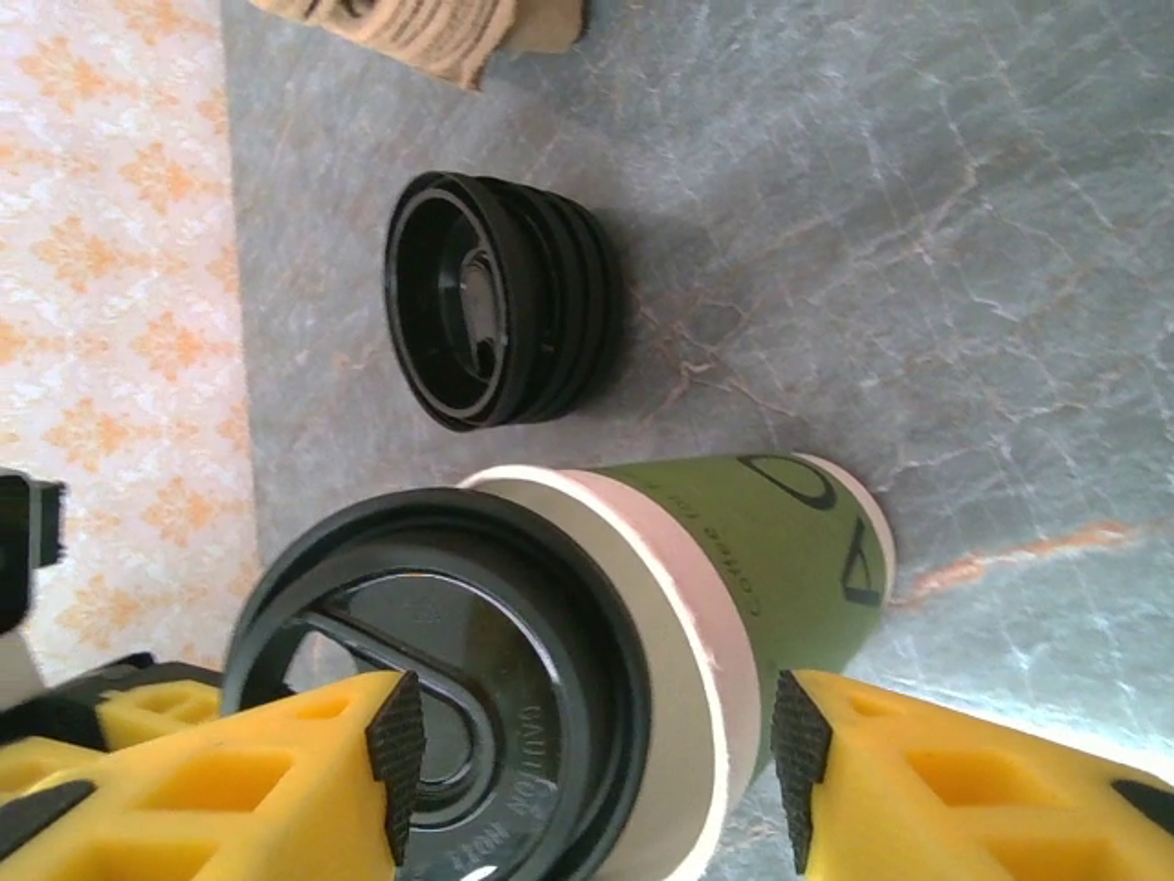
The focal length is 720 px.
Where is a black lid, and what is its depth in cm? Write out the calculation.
Location: (450, 586)
Opposite edges: (303, 536), (618, 833)
Size in the image = √((618 - 303)² + (833 - 536)²) = 433 px
Real size ≈ 8.3 cm
Distance from the camera = focal length · real size / size in the image = 720 · 8.3 / 433 = 13.8 cm
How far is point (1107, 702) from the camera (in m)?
0.17
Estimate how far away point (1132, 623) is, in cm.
16.5
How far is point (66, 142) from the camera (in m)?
0.56
